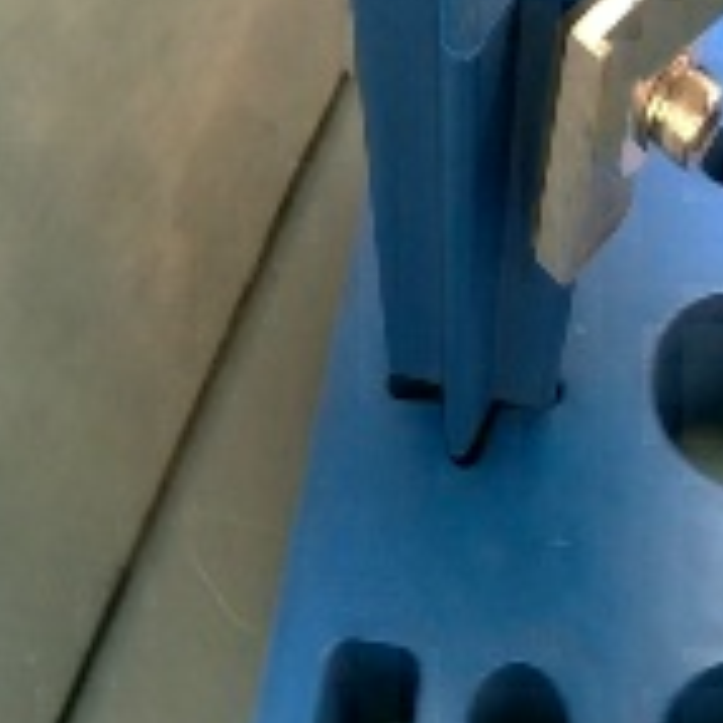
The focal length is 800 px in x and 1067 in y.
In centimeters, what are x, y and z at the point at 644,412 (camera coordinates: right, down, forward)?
(7.0, 0.9, 19.1)

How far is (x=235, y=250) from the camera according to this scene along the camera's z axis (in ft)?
0.991

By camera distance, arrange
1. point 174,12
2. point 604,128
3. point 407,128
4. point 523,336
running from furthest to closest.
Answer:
point 174,12, point 523,336, point 407,128, point 604,128

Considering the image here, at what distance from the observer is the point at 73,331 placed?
0.265 metres

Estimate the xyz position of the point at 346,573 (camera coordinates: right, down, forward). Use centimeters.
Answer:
(-0.3, 3.8, 19.4)

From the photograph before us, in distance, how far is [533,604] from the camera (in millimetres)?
178

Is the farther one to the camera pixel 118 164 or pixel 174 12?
pixel 174 12

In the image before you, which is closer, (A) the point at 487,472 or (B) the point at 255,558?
(A) the point at 487,472

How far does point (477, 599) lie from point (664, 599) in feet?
0.135

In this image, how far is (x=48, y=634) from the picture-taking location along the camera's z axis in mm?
249

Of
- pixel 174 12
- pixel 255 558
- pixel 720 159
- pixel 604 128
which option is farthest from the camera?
pixel 174 12

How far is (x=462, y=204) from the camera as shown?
0.436 ft

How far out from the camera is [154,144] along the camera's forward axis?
0.950 feet

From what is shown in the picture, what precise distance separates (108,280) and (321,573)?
0.405 feet

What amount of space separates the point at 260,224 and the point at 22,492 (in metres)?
0.111

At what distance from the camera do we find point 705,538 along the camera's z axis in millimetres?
174

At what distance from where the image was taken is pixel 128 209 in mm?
281

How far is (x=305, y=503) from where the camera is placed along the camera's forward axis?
20.5 cm

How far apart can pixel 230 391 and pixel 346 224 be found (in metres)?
0.067

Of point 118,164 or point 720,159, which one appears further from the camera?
point 118,164

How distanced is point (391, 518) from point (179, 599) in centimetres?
9.4

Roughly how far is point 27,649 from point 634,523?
0.581 feet

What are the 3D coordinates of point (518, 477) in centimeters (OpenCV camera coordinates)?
(3.8, 2.1, 19.2)
